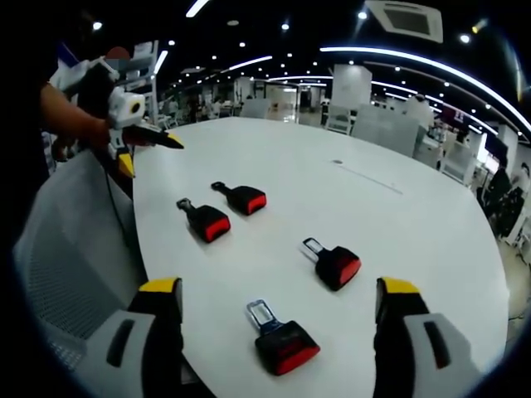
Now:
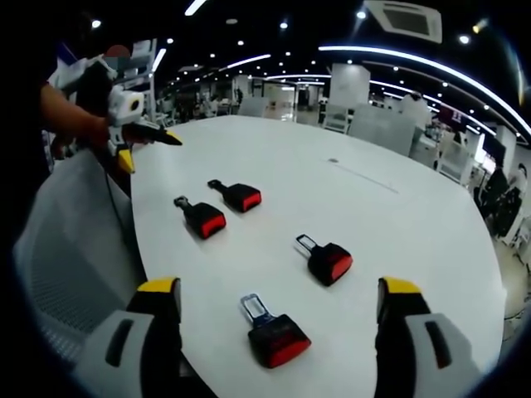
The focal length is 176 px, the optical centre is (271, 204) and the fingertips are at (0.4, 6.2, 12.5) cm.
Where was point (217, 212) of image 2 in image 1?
[221, 215]
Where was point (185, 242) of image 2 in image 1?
[188, 245]
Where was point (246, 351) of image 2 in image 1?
[253, 358]
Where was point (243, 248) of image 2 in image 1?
[248, 251]
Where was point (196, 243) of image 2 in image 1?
[199, 246]
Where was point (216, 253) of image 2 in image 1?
[221, 256]
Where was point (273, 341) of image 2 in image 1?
[281, 349]
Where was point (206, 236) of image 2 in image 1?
[210, 240]
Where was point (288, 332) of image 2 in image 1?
[297, 339]
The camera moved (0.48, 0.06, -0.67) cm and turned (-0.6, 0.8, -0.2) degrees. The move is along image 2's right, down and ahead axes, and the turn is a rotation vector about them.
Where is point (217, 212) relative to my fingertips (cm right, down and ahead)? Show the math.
Same point in image 1: (221, 215)
Lens distortion: small
With the camera's turn undone = (221, 215) rotated by (0.6, -0.8, 0.2) degrees = (218, 213)
Shift in x = 218 − 217 = 1 px, too small to triangulate
Depth by eye ≈ 27.2 cm
Right of the camera ≈ -8.5 cm
Down from the camera ≈ 1.3 cm
From the fingertips = (right, down, depth) − fingertips = (-8.5, 1.3, 27.2) − (0.4, 6.2, 12.5) = (-8.9, -4.9, 14.7) cm
Between the fingers? no
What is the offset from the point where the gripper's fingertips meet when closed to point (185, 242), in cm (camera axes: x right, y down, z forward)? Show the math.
Same point in image 1: (188, 245)
Lens distortion: small
With the camera's turn undone = (188, 245) rotated by (0.6, -0.8, 0.2) degrees = (185, 243)
Shift in y = 243 − 242 = 1 px, too small to triangulate
Depth by eye ≈ 25.4 cm
Right of the camera ≈ -13.7 cm
Down from the camera ≈ 6.1 cm
From the fingertips = (right, down, depth) − fingertips = (-13.7, 6.1, 25.4) − (0.4, 6.2, 12.5) = (-14.1, -0.1, 12.9) cm
Between the fingers? no
